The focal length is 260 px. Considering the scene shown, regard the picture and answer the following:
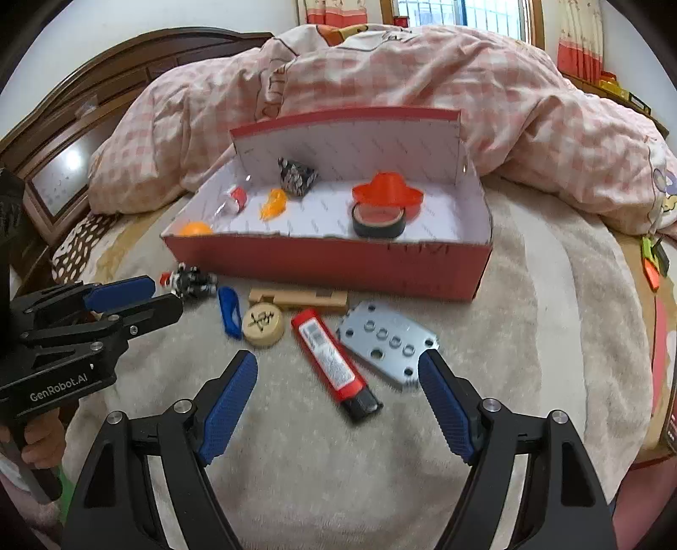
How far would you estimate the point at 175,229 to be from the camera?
221 millimetres

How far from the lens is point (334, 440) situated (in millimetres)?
128

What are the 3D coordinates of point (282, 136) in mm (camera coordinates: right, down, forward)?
(-66, -173, 266)

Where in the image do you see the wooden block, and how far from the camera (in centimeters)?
[298, 298], 18.0 centimeters

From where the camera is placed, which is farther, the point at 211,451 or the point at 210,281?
the point at 210,281

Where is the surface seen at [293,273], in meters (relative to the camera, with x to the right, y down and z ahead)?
(-0.034, -0.008, 0.191)

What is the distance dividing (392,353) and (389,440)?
0.05m

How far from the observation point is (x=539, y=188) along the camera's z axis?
240 mm

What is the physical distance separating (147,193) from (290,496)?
1.594 feet

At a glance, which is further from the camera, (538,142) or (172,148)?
(172,148)

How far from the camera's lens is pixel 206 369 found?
0.17 meters

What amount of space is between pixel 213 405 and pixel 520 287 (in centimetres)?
20.8

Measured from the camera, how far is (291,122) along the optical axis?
9.80 inches

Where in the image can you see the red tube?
(334, 364)

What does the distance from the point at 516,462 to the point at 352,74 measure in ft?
1.24

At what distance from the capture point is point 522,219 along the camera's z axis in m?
0.22

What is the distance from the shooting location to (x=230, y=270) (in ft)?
0.70

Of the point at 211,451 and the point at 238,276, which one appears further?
the point at 238,276

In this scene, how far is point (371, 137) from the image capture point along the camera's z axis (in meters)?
0.25
